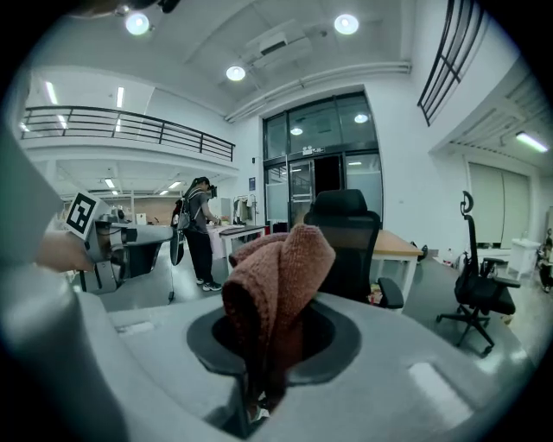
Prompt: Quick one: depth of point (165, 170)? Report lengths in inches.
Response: 121.2 in

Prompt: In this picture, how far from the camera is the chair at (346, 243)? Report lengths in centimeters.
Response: 78.5 cm

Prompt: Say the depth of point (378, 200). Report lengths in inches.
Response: 106.6 in

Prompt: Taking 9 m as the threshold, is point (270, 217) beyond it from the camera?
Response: no

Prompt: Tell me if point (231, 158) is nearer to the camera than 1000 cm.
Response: yes

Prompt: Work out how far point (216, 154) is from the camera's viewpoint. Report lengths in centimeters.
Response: 390.6 cm

